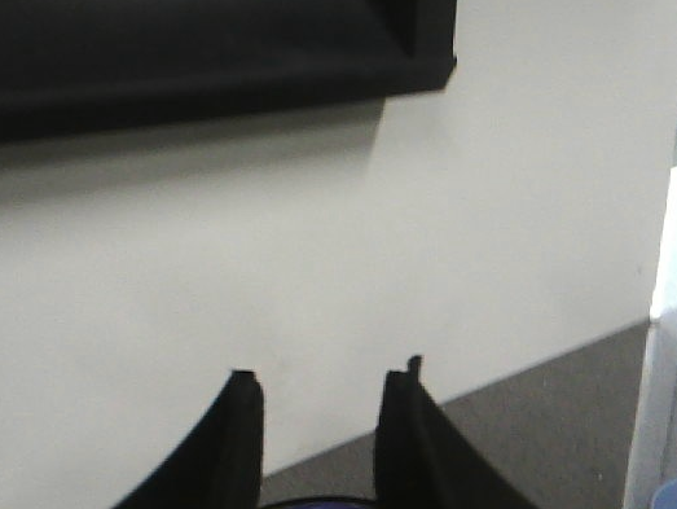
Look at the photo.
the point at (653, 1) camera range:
60.9 cm
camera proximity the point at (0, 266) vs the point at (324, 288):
the point at (0, 266)
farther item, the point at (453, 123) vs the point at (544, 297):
the point at (544, 297)
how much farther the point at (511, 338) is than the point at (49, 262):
26.4 cm
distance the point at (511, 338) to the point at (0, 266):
48.0 cm
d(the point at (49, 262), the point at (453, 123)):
32.9 cm
